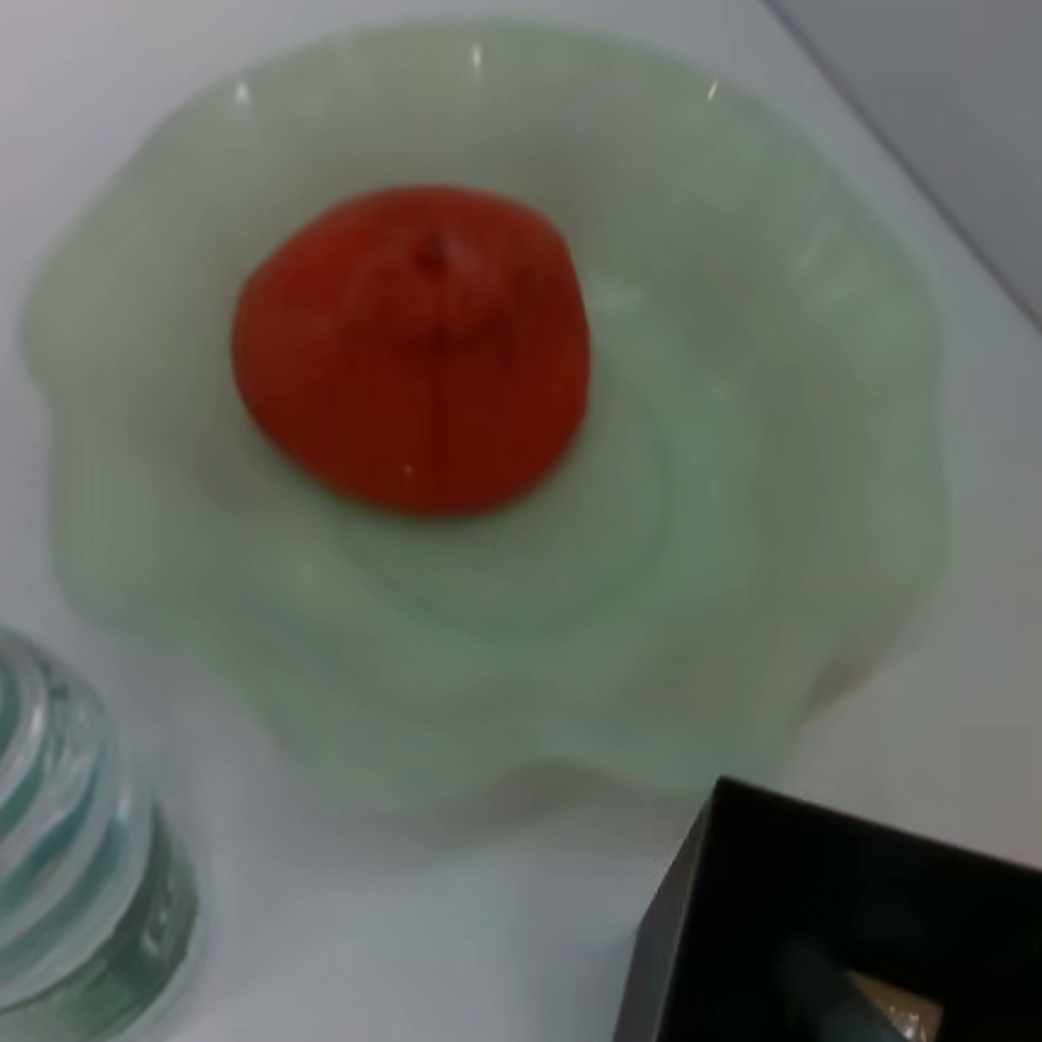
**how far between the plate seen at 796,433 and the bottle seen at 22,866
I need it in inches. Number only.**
9.2

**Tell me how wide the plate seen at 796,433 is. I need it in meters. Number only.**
0.223

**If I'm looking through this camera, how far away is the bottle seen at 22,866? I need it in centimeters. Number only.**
22.4

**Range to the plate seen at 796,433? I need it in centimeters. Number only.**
40.0

